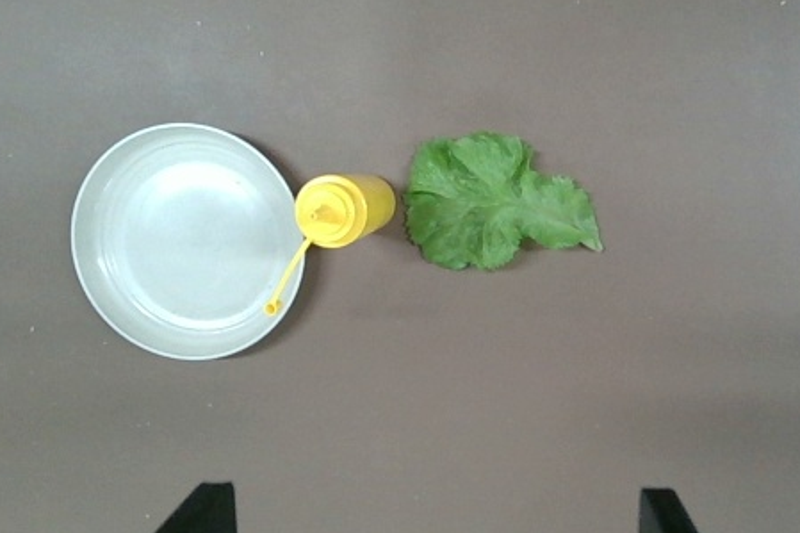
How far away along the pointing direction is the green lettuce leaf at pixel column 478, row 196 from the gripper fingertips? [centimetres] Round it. 41
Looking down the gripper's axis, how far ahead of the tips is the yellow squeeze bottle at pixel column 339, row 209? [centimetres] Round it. 28
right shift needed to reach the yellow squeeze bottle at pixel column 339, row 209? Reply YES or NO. NO
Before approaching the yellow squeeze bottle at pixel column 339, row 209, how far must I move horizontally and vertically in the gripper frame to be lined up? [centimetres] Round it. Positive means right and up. (-8, 5)
